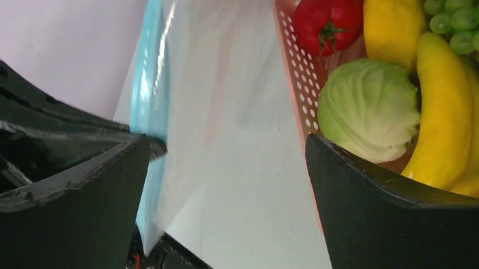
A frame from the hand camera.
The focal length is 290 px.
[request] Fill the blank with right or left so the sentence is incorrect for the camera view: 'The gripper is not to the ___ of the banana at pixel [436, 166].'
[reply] left
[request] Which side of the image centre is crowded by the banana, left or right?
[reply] right
